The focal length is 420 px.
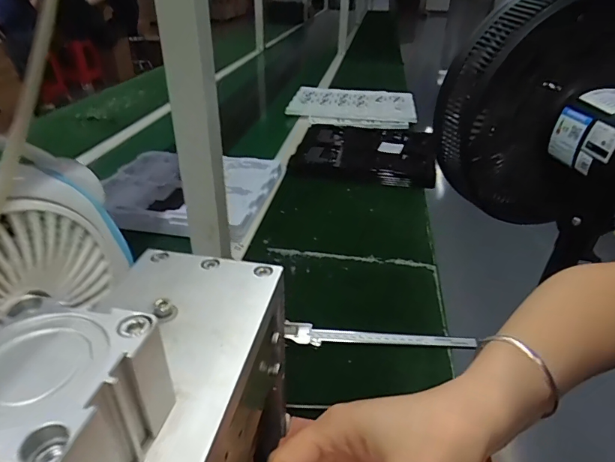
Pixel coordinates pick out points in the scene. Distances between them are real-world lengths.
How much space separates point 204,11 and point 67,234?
253mm

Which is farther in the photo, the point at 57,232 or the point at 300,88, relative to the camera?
the point at 300,88

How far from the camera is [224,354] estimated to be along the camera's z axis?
0.177 m

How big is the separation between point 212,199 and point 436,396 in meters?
0.353

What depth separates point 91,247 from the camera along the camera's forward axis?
1.290 ft

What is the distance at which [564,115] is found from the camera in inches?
20.52

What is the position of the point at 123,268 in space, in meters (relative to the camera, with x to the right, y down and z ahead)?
(-0.190, 0.039, 0.434)

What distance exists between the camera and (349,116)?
1.205 metres

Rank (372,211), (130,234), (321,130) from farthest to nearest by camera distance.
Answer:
(321,130), (372,211), (130,234)

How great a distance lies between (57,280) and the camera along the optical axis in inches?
14.22

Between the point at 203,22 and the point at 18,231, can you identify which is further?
the point at 203,22

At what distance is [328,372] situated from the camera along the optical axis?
0.471 meters

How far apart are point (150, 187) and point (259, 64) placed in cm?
154.9

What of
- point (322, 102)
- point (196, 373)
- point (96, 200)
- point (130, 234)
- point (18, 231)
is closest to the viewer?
point (196, 373)

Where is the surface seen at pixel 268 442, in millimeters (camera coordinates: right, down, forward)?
(-26, 141, 279)

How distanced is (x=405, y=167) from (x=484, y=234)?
0.306m

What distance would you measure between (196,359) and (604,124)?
0.517 m

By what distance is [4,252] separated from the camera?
0.318 metres

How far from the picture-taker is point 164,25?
414mm

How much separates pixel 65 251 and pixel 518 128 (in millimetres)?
633

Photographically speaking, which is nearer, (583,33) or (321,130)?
(583,33)

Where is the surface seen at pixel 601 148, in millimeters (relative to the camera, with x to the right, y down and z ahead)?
(334, -93, 478)

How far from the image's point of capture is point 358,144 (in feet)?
3.285
